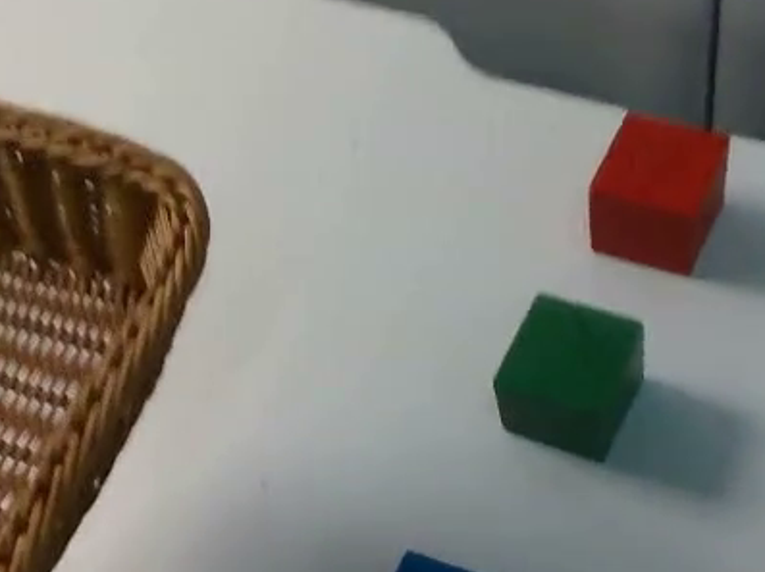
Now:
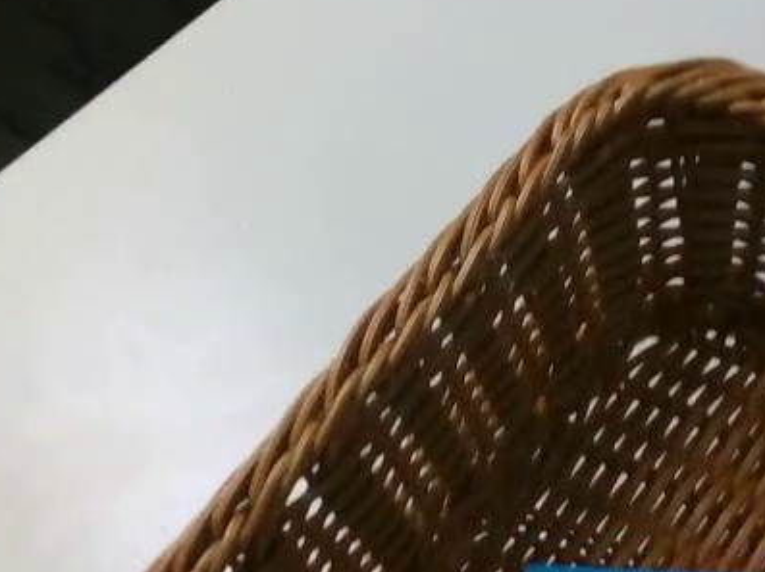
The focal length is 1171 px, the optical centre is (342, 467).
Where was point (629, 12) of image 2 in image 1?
out of view
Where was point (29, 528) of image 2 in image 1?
out of view
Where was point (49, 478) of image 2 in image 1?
out of view
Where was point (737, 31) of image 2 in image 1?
[90, 0]
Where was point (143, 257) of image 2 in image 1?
out of view
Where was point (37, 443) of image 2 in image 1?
out of view
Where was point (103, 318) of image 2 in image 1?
out of view
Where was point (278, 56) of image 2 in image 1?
out of view
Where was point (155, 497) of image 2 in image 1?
out of view
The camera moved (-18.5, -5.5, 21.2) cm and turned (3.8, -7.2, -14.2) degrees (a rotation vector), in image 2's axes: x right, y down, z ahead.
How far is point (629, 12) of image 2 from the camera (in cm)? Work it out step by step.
Match in image 1: out of view, so can't triangulate
Depth by eye ≈ 59.9 cm
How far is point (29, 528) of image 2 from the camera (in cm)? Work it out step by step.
Match in image 1: out of view, so can't triangulate
Depth by eye ≈ 49.1 cm
